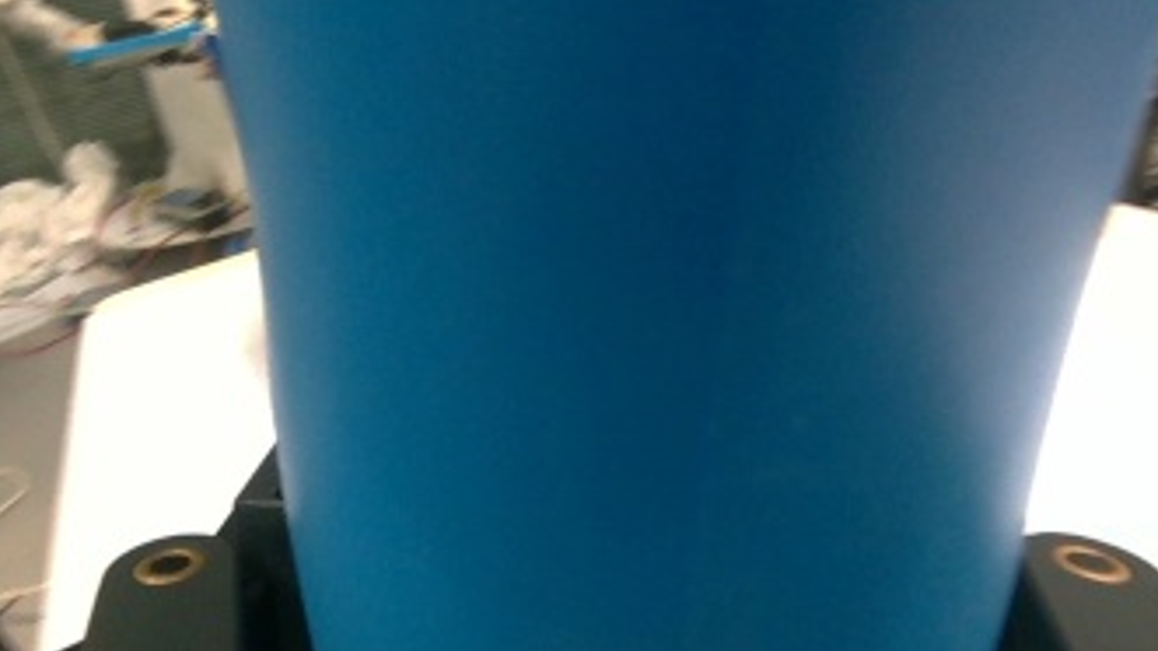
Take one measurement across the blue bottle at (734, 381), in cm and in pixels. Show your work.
Real span ≈ 5.4 cm
Edges: (274, 381), (1051, 381)
Span in pixels = 1051 - 274 = 777 px
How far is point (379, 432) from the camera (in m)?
0.051
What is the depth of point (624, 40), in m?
0.036
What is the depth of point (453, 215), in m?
0.042
